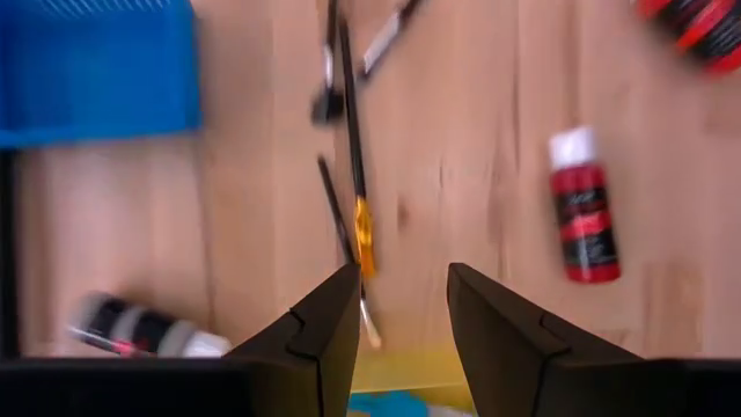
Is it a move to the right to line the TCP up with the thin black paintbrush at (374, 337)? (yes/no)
no

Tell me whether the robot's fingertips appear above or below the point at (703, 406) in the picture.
above

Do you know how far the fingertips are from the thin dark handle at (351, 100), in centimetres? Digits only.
18.7

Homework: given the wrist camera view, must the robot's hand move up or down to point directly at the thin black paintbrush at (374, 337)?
down

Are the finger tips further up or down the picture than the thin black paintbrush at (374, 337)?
up

